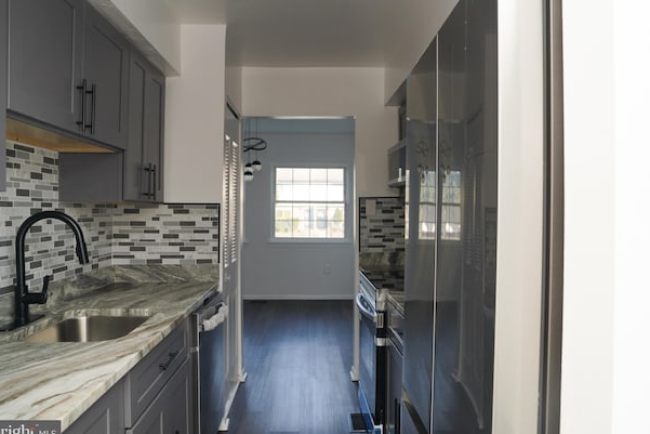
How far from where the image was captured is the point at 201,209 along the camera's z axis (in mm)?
2930

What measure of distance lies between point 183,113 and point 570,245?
111 inches

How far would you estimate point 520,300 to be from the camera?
17.6 inches

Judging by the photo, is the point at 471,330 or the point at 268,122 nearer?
the point at 471,330

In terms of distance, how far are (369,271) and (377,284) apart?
0.72 m

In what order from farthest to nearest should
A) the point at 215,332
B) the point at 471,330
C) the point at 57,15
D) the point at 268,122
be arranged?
the point at 268,122, the point at 215,332, the point at 57,15, the point at 471,330

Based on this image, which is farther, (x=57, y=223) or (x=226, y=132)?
(x=226, y=132)

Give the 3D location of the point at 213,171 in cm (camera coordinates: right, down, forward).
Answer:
(-69, -28, 290)

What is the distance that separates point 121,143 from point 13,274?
0.72 metres

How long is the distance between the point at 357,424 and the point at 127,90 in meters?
2.39

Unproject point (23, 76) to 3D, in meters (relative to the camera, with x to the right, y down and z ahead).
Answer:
(-0.88, -0.41, 1.37)

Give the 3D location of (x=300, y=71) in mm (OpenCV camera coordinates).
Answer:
(-198, -1157, 3702)

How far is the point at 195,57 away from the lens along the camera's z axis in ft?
9.58

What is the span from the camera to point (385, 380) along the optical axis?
2435 millimetres

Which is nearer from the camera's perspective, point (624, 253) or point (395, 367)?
point (624, 253)

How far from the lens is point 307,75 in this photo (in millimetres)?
3704

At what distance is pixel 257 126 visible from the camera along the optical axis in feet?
21.4

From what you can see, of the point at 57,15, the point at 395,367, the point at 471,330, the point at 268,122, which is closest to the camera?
the point at 471,330

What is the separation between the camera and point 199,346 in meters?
2.32

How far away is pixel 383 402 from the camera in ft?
8.04

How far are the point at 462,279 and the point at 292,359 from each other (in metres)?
3.67

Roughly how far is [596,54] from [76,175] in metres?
2.37

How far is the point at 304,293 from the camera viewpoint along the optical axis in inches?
279
